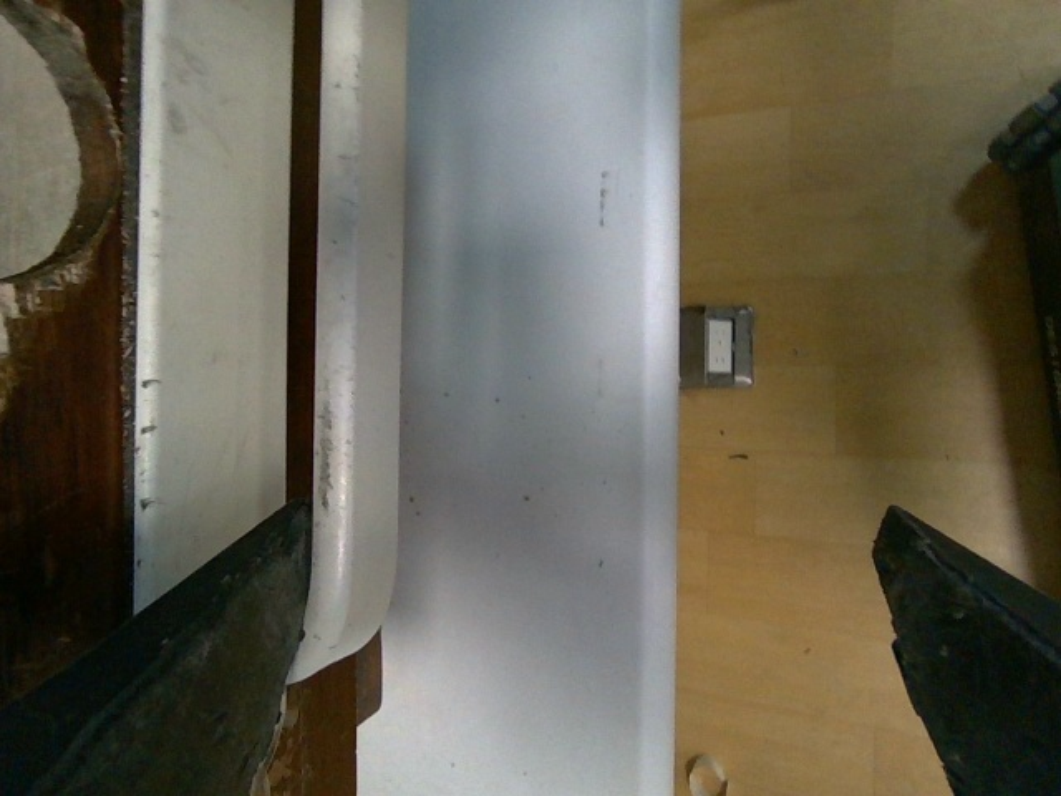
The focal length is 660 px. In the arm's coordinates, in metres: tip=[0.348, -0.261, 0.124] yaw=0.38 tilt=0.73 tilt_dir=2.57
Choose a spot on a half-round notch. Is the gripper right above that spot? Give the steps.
Half-round notch: pixel (33, 148)
Where the gripper would land: (745, 481)
Offset right in the image ≈ -0.071 m
Offset up in the image ≈ 0.054 m
Image right, in the arm's axes = (cos(yaw), sin(yaw)) = (cos(0.38), sin(0.38)) = (0.929, 0.371)
Image up, in the arm's axes = (-sin(yaw), cos(yaw)) = (-0.371, 0.929)
Move = offset right × image right + offset up × image up = -0.071 × (0.929, 0.371) + 0.054 × (-0.371, 0.929) = (-0.086, 0.024) m
Target = tip + move = (0.348, -0.261) + (-0.086, 0.024) = (0.262, -0.237) m
Length of the move = √((-0.086)² + 0.024²) = 0.089 m
Lined up (within 0.02 m)? 0.089 ≥ 0.02, so no
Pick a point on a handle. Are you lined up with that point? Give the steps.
Handle: pixel (357, 334)
Where the gripper would land: (745, 481)
Offset right in the image ≈ -0.035 m
Offset up in the image ≈ 0.029 m
Image right, in the arm's axes = (cos(yaw), sin(yaw)) = (cos(0.38), sin(0.38)) = (0.929, 0.371)
Image up, in the arm's axes = (-sin(yaw), cos(yaw)) = (-0.371, 0.929)
Move = offset right × image right + offset up × image up = -0.035 × (0.929, 0.371) + 0.029 × (-0.371, 0.929) = (-0.043, 0.014) m
Target = tip + move = (0.348, -0.261) + (-0.043, 0.014) = (0.305, -0.247) m
Length of the move = √((-0.043)² + 0.014²) = 0.045 m
Lined up (within 0.02 m)? 0.045 ≥ 0.02, so no
